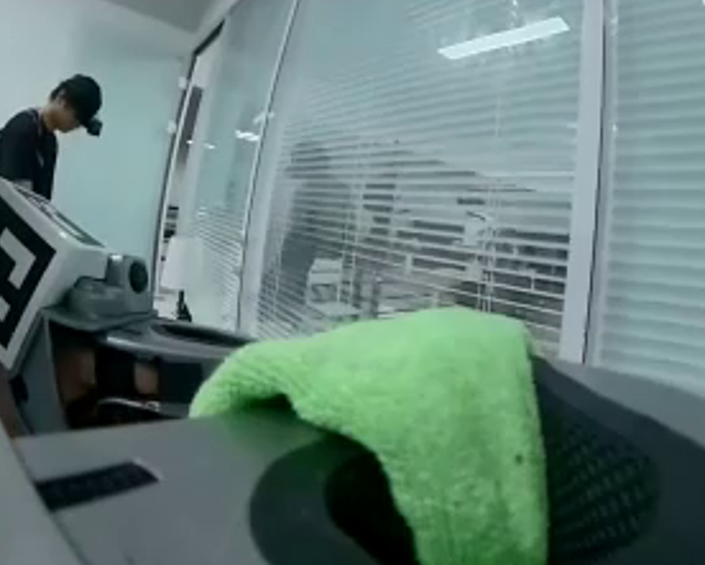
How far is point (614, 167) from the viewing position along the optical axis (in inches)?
14.89

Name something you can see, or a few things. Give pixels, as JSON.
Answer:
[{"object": "person", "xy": [34, 154]}]

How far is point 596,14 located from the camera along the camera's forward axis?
14.04 inches

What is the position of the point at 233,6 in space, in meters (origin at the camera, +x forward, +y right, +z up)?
(1.894, -0.775, 1.442)

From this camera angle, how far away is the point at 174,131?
290.8 centimetres

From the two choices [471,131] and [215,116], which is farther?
[215,116]

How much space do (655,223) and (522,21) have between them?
383 mm

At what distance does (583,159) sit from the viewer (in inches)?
15.78

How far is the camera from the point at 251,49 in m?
1.50

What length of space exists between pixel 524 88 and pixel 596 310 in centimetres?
33.8

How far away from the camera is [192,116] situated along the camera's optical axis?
2.86 metres

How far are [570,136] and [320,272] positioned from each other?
2.170 feet

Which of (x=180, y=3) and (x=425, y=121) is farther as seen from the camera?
(x=180, y=3)

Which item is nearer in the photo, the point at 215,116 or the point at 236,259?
the point at 236,259

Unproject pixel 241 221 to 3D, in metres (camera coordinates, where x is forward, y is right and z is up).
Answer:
(1.386, -0.384, 0.196)

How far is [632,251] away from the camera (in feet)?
1.23

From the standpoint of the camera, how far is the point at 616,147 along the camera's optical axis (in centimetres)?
37.2

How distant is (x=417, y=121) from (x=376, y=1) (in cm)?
40.0
